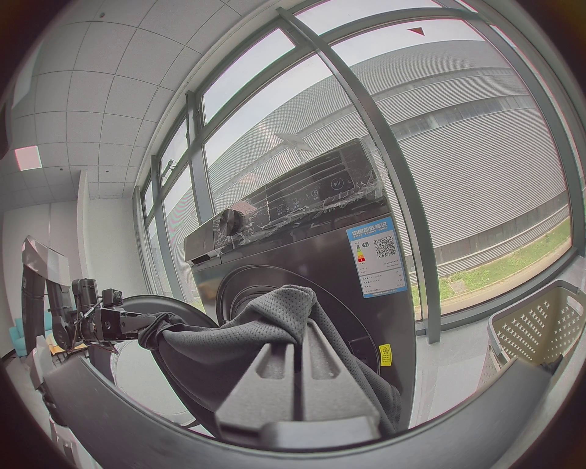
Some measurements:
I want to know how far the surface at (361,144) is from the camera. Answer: 8.0 inches.
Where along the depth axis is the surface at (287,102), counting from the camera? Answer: 37.4 inches.
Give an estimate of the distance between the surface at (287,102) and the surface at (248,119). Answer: 15.5 inches.
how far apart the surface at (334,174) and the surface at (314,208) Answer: 2.3 inches.
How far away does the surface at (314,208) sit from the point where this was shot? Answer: 9.3 inches.
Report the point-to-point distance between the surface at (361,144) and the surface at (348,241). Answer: 5.8 inches.
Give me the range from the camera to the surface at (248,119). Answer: 45.0 inches.
